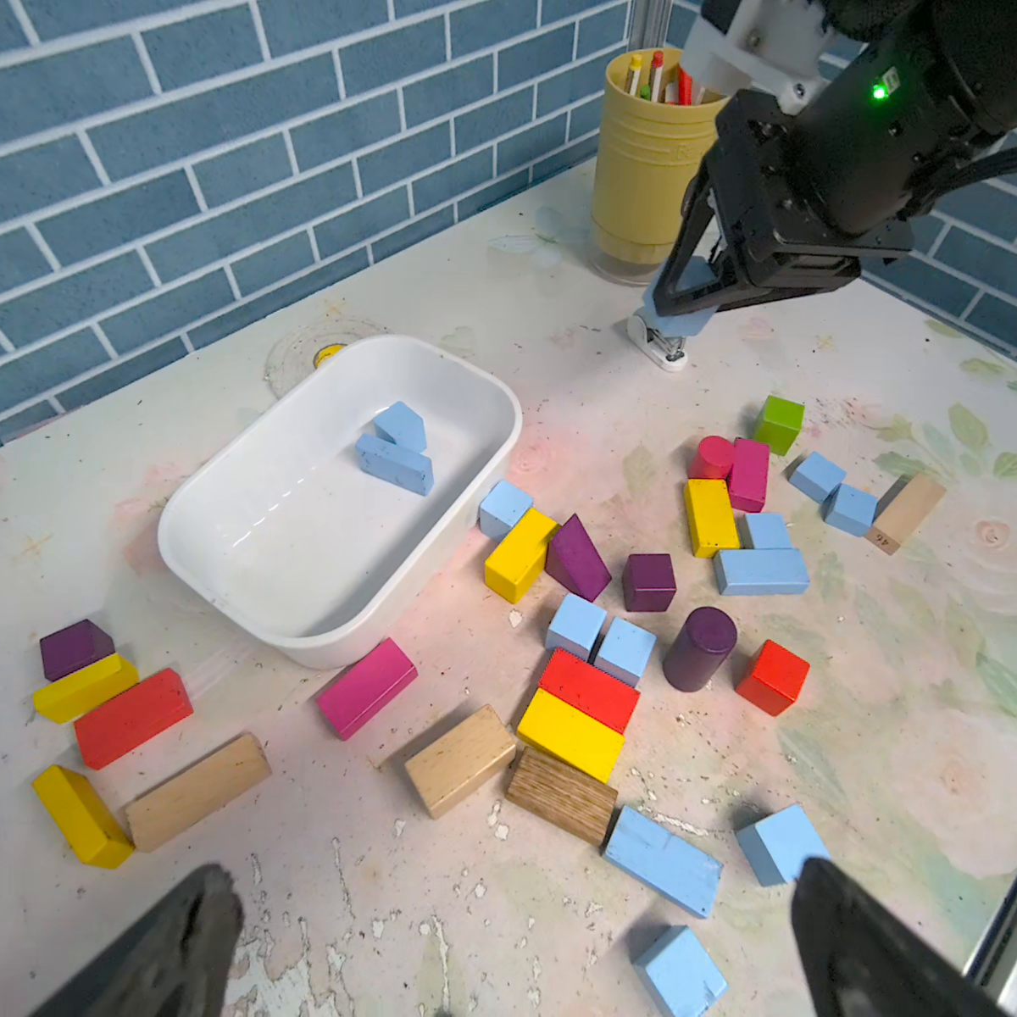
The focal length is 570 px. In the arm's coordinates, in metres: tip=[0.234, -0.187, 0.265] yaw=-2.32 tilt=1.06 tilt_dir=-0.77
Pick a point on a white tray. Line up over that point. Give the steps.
White tray: at (321, 647)
Going straight down, the gripper lands at: (499, 928)
Gap right in the picture: about -0.102 m
Gap up in the picture: about 0.125 m
Picture right, in the arm's axes = (cos(yaw), sin(yaw)) = (cos(-2.32), sin(-2.32)) = (-0.681, -0.732)
Picture up, in the arm's axes = (-sin(yaw), cos(yaw)) = (0.732, -0.681)
Move = gap right * picture right + gap up * picture up = -0.102 * (-0.681, -0.732) + 0.125 * (0.732, -0.681) = (0.161, -0.010) m
New position = tip + move = (0.234, -0.187) + (0.161, -0.010) = (0.395, -0.197) m
Distance to move = sqrt(0.161^2 + (-0.010)^2) = 0.161 m
Lined up before the move (within 0.02 m)? 0.161 >= 0.02, so no
